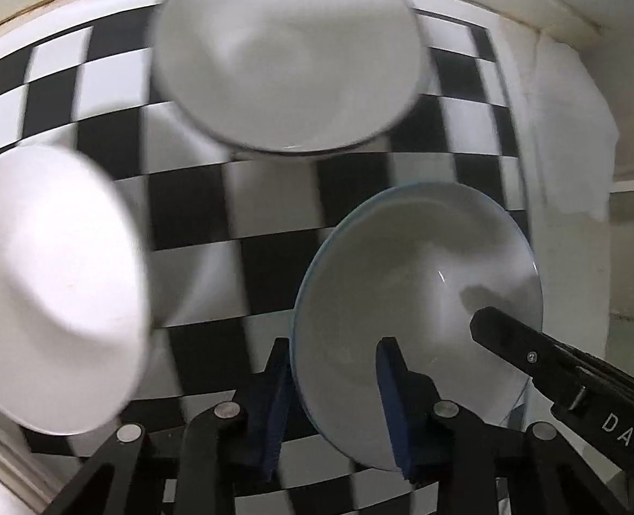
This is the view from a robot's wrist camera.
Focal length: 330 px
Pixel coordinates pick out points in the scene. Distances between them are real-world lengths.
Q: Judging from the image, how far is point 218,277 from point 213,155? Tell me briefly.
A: Somewhere around 7.3 centimetres.
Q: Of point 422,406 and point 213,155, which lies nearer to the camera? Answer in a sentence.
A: Point 422,406 is nearer the lens.
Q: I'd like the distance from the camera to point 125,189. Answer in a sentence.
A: I'd estimate 17.4 centimetres.
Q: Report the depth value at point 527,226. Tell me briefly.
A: Estimated at 24.1 centimetres.
